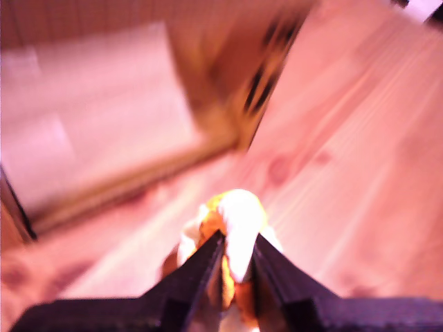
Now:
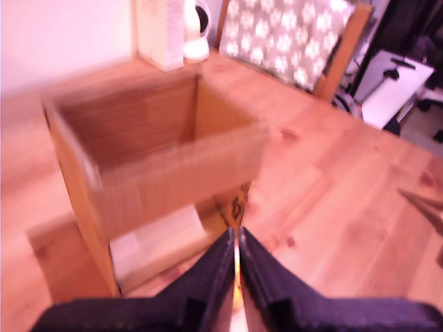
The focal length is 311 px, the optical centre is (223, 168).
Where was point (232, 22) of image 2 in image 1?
out of view
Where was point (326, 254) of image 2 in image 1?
[376, 179]
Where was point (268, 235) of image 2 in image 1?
[291, 146]
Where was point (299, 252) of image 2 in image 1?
[338, 174]
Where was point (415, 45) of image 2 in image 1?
out of view
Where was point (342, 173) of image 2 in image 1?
[389, 69]
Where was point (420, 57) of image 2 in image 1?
out of view
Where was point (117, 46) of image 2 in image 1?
out of view
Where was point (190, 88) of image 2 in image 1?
out of view
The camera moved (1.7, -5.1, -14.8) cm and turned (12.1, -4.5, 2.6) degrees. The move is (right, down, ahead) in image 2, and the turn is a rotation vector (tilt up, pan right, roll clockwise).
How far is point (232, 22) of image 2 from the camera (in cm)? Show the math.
In image 1: out of view, so can't triangulate
Depth by eye ≈ 73.8 cm
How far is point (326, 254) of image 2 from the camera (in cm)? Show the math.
In image 1: (376, 179)
Lens distortion: small
Without the rotation = (376, 179) rotated by (-12.1, 4.5, -2.6) degrees = (415, 240)
Disparity in x = 415 - 326 = 89 px
Pixels from centre = 415 - 223 = 192 px
Depth = (focal length * move right - pixels from centre * move ahead) / disparity = (311 * 1.7 - 192 * (-14.8)) / 89 = (528.7 - (-2841.6)) / 89 = 3370.3 / 89 = 37.9 cm
